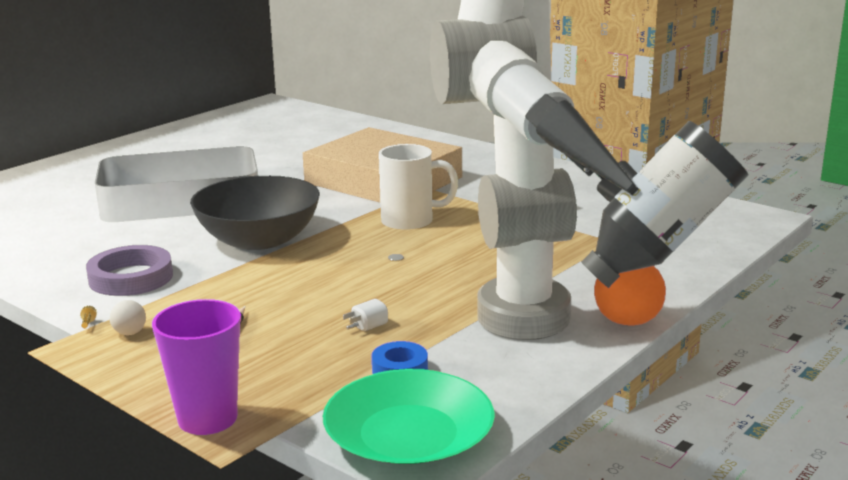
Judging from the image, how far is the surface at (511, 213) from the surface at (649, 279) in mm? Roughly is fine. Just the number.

177

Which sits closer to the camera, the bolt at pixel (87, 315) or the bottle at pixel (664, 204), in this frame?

bottle

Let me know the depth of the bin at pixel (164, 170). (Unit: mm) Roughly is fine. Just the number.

1633

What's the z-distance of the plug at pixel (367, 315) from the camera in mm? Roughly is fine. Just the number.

1172

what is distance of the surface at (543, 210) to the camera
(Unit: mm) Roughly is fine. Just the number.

1113

